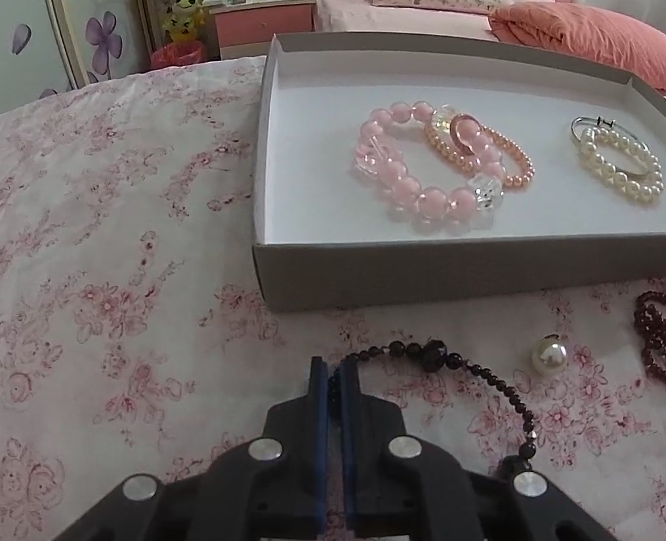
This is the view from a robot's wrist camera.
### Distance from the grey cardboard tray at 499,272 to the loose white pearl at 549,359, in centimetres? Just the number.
3.6

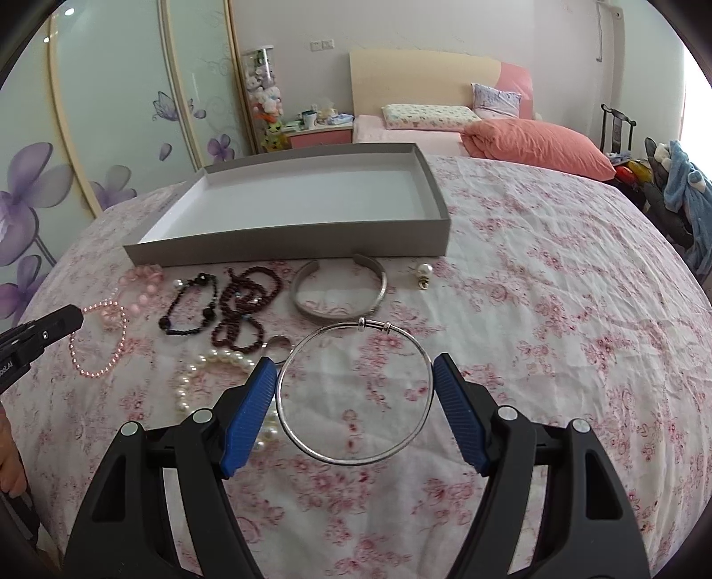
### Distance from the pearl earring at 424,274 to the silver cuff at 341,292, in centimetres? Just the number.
6.1

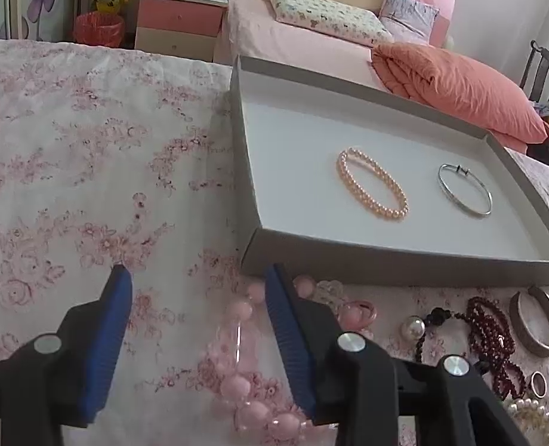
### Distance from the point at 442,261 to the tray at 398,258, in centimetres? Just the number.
3.4

